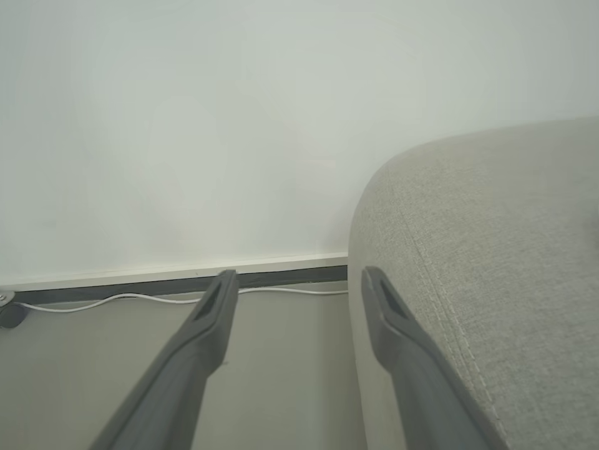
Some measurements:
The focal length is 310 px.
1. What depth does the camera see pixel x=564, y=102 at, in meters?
~0.440 m.
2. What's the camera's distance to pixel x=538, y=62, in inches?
~16.2 in.
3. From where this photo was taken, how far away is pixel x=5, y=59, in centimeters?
~41.6 cm.
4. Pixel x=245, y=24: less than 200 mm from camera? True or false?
False.
